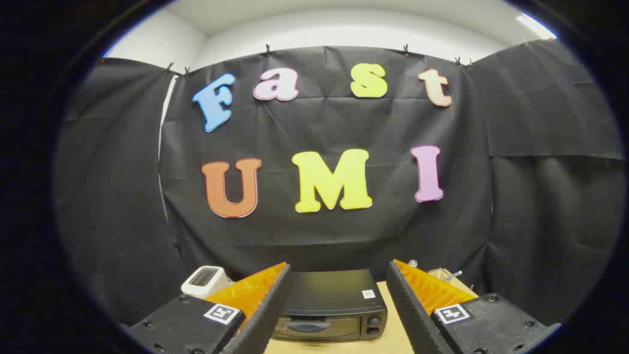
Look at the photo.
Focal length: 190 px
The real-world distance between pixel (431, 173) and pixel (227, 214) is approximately one hundred five centimetres.
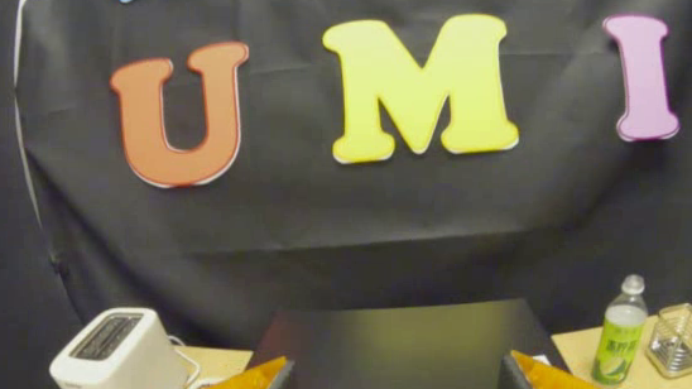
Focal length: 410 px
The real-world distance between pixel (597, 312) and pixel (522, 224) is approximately thirty-three centimetres.
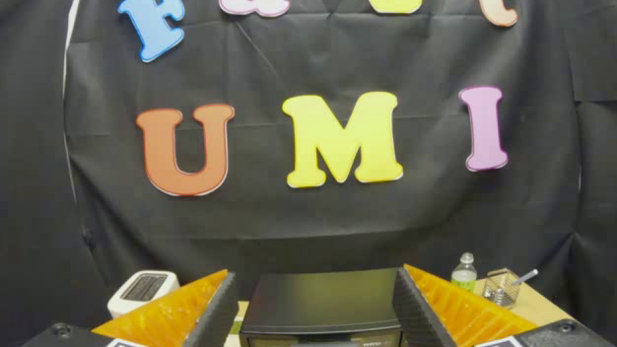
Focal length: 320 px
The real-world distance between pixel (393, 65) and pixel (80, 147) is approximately one hundred eleven centimetres.
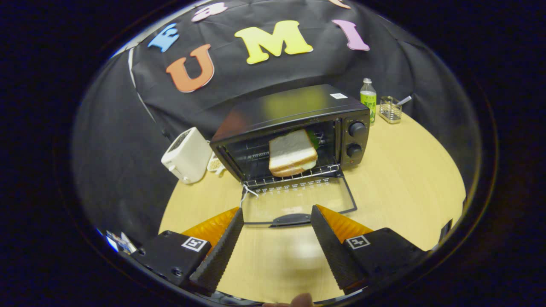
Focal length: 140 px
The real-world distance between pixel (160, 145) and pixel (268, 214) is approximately ninety-one centimetres.
